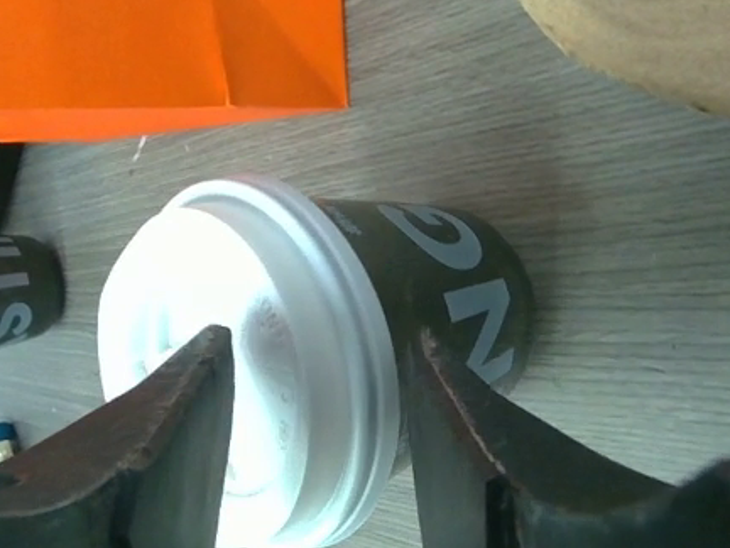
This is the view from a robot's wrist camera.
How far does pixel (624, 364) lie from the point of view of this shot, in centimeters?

20.4

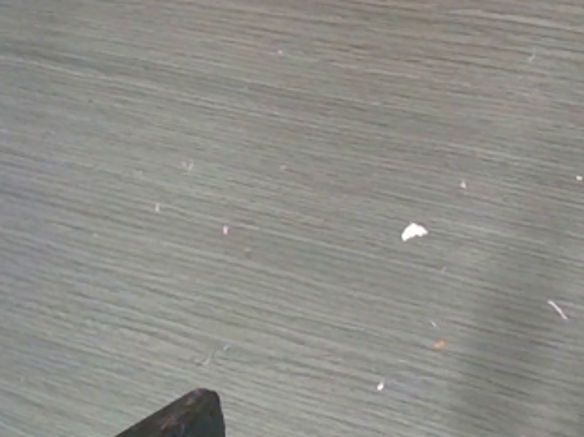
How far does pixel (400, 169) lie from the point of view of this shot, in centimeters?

33.0

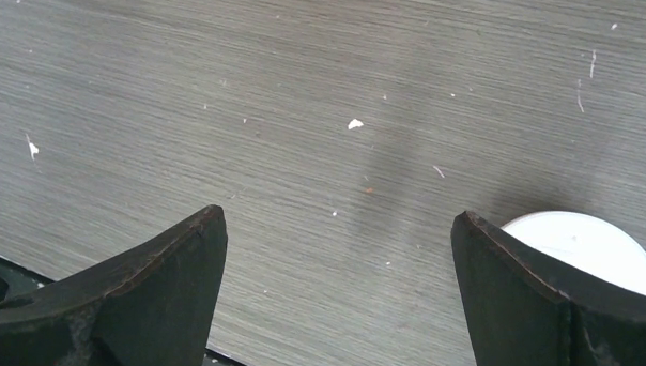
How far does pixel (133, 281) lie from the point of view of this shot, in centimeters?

9.1

